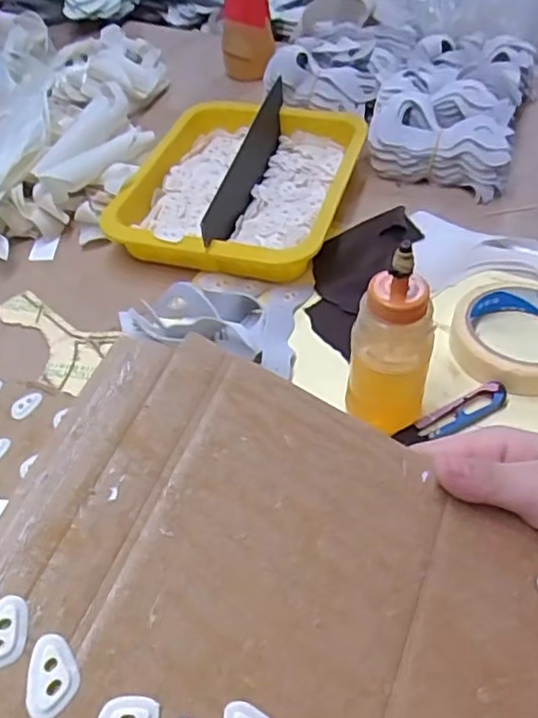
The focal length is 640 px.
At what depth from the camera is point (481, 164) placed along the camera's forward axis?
60.8cm

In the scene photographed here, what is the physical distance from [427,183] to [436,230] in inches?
3.84

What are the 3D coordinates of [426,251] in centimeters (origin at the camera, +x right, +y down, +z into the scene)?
(13.1, -9.0, 55.0)

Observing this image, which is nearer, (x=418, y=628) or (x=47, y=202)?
(x=418, y=628)

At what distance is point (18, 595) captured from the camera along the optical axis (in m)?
0.219

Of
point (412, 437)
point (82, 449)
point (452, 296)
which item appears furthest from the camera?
point (452, 296)

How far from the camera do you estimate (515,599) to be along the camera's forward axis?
0.918 ft

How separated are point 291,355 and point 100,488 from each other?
264 millimetres

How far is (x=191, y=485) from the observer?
255mm

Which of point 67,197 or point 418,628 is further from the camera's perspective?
point 67,197

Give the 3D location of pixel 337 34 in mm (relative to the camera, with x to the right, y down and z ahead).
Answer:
(83, -399, 809)

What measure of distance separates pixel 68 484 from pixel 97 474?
0.039ft

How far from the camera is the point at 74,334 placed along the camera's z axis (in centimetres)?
51.7

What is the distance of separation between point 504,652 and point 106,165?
53.9cm

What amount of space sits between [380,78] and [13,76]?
474mm

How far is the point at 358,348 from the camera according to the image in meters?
0.397

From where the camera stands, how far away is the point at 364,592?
10.20 inches

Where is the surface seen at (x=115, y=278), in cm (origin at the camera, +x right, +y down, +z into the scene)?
(-13.7, -7.1, 56.4)

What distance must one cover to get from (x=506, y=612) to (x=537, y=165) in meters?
0.515

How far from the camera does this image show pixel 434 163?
0.632 m

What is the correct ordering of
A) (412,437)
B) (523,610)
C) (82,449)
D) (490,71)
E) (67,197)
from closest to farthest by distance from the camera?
(82,449), (523,610), (412,437), (67,197), (490,71)

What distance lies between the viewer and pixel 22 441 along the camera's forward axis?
429mm

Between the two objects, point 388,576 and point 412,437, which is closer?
point 388,576
